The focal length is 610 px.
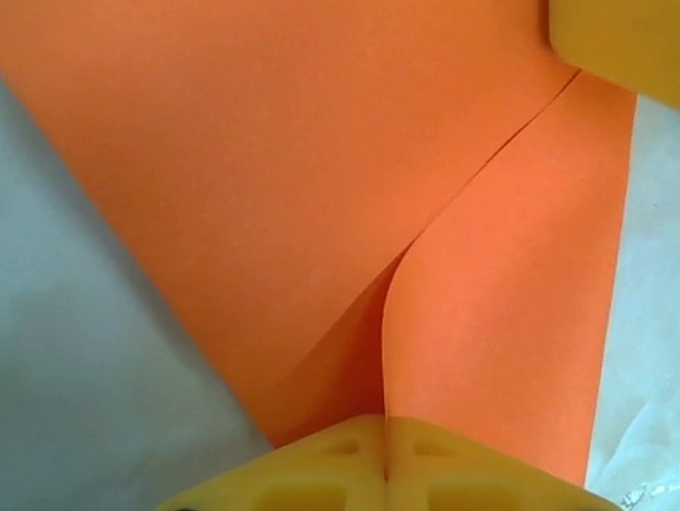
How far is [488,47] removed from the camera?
0.300ft

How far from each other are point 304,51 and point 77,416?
0.055m

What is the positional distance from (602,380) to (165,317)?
0.082 m

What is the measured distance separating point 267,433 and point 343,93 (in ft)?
0.161

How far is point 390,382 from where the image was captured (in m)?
0.094

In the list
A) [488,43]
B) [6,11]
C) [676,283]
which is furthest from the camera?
[676,283]

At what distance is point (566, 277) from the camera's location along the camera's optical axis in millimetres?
104

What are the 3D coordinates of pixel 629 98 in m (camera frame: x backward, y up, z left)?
(-0.105, 0.028, -0.052)

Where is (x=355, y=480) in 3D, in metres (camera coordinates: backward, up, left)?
(-0.072, -0.026, -0.002)

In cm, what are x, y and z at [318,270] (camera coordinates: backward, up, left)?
(-8.7, -0.2, 0.3)

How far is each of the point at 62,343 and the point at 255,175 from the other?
0.102ft

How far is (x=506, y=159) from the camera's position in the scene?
96 millimetres

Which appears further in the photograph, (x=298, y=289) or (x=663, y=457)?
(x=663, y=457)

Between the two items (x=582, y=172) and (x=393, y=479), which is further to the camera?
(x=582, y=172)

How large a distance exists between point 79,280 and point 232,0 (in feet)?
0.129

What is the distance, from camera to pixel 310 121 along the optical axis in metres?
0.083

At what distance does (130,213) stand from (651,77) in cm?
6.8

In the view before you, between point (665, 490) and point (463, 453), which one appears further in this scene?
point (665, 490)

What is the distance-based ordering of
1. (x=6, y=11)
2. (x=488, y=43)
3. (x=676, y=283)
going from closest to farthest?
1. (x=6, y=11)
2. (x=488, y=43)
3. (x=676, y=283)

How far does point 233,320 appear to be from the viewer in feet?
0.273

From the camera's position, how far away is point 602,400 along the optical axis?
11.5cm

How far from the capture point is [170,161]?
3.02 inches

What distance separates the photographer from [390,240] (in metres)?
0.091
